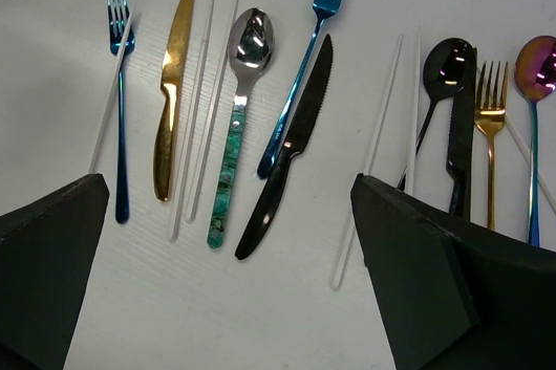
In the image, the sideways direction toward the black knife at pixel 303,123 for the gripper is right.
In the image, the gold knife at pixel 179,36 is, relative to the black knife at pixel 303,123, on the left.
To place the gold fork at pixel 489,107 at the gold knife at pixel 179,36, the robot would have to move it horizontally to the left in the image.
